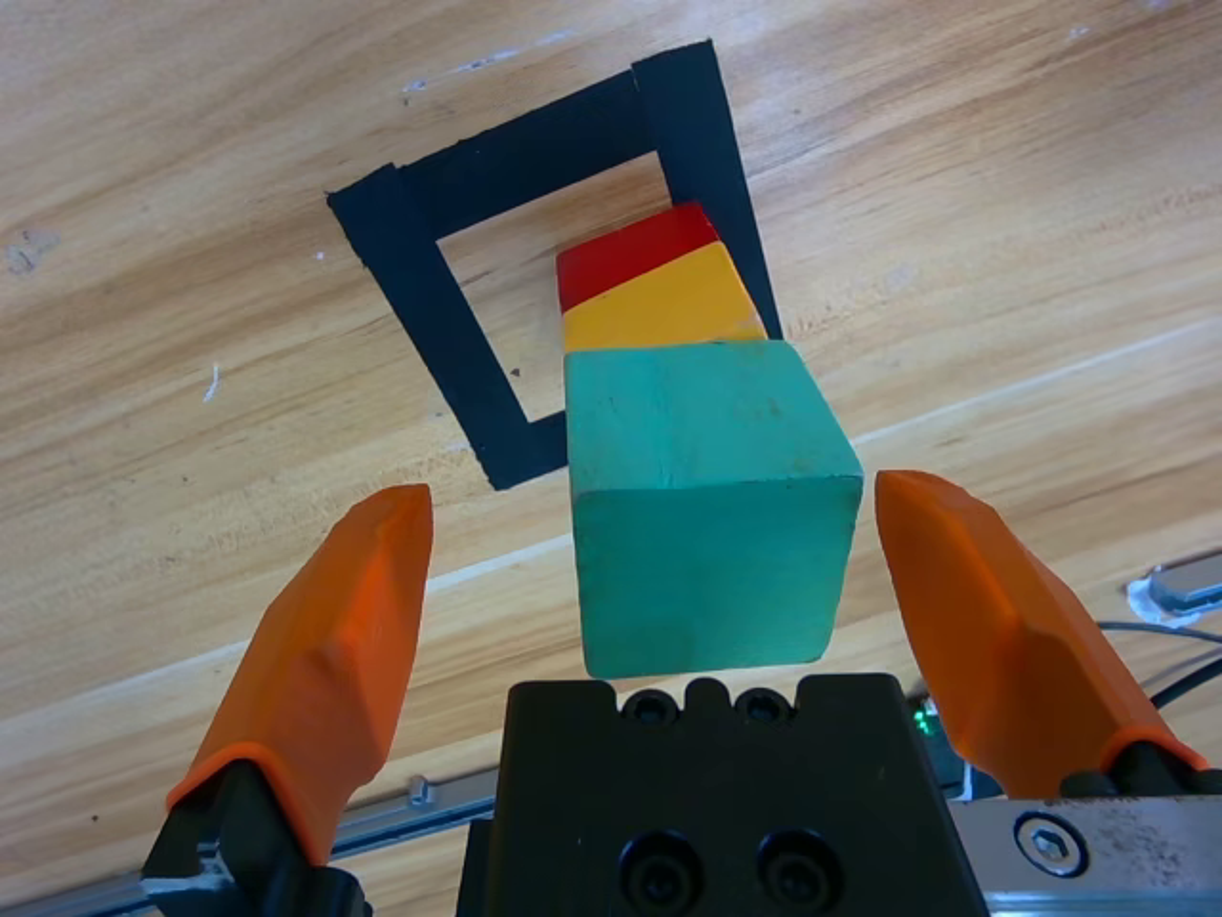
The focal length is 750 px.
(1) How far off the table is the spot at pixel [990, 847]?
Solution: 6.6 in
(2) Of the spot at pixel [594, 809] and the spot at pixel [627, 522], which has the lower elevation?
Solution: the spot at pixel [627, 522]
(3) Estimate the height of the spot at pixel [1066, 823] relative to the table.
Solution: 6.6 in
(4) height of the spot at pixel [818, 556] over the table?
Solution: 4.3 in
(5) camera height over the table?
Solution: 7.9 in
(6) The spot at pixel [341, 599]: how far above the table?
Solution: 5.0 in
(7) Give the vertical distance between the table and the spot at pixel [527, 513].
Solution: 0.0 in
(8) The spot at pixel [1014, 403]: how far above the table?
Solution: 0.0 in
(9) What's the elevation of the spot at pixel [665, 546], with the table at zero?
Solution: 4.3 in
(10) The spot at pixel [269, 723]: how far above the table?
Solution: 5.8 in
